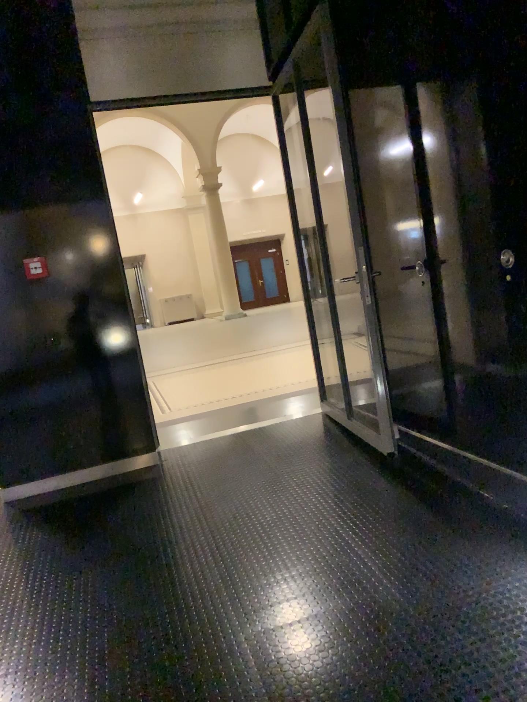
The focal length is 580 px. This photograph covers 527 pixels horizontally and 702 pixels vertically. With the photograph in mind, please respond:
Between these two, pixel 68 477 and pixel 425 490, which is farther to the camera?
pixel 68 477

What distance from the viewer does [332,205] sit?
4.22 m

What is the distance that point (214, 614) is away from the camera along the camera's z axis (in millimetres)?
2275

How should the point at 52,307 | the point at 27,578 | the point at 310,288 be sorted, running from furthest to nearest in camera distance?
1. the point at 310,288
2. the point at 52,307
3. the point at 27,578

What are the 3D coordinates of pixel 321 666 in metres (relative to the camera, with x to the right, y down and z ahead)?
(0.19, 1.07, 1.93)

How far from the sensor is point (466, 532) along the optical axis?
102 inches

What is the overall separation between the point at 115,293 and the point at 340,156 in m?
1.74

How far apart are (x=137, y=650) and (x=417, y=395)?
198 cm

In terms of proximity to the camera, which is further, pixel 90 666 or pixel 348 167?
pixel 348 167

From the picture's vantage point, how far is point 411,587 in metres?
2.25

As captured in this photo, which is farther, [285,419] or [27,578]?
[285,419]

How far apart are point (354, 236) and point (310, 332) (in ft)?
4.88

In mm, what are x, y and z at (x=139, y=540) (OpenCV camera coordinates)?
(-628, 1012, 3000)

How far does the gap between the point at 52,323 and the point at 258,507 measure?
183cm

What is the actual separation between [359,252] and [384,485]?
1291 millimetres

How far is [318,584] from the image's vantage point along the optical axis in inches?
93.6

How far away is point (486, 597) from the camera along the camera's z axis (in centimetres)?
213

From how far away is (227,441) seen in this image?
14.1ft

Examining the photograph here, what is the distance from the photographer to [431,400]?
329 cm

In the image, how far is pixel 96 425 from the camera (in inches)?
156

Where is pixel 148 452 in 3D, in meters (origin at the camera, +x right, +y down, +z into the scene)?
(-0.78, 0.75, 3.99)

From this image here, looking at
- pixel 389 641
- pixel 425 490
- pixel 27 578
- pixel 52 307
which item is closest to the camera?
pixel 389 641

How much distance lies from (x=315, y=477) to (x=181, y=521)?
32.4 inches
